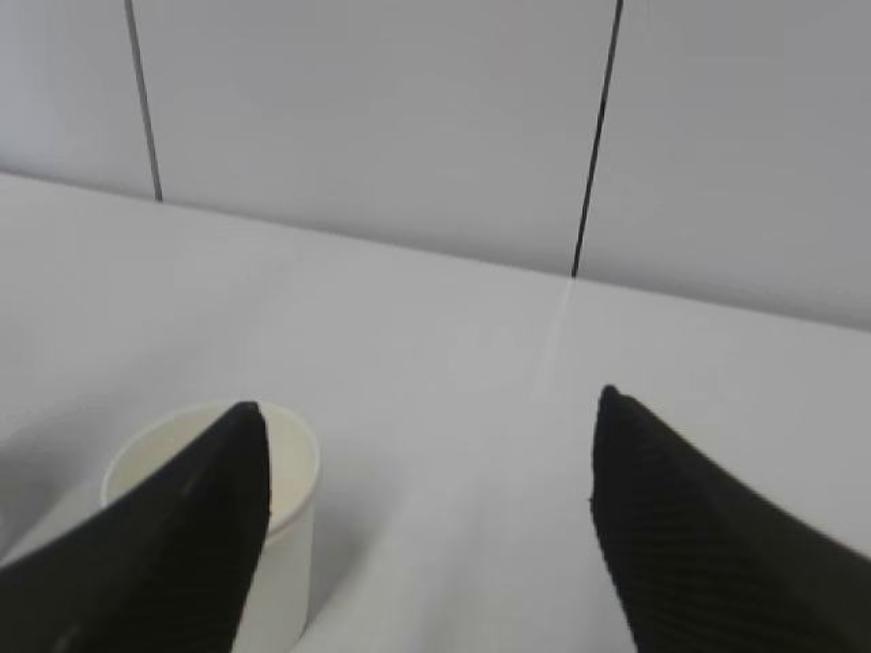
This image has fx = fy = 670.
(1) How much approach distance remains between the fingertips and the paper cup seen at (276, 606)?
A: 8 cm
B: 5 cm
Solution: A: 8 cm
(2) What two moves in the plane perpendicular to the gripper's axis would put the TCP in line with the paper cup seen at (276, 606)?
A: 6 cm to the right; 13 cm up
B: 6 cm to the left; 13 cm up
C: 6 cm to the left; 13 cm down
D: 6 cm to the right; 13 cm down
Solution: C: 6 cm to the left; 13 cm down
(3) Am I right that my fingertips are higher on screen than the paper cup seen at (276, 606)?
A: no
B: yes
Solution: B: yes
